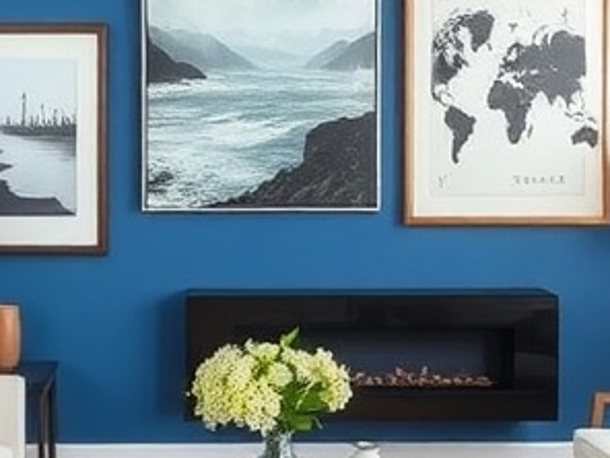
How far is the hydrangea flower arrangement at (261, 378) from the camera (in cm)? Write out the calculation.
Edge pixels: (191, 403), (350, 374)
True size: about 40.6 cm
Size in the image = sqrt((350 - 191)^2 + (403 - 374)^2) = 162 px
Focal length: about 1390 px
Depth = focal length * true size / size in the image = 1390 * 40.6 / 162 = 348.4 cm
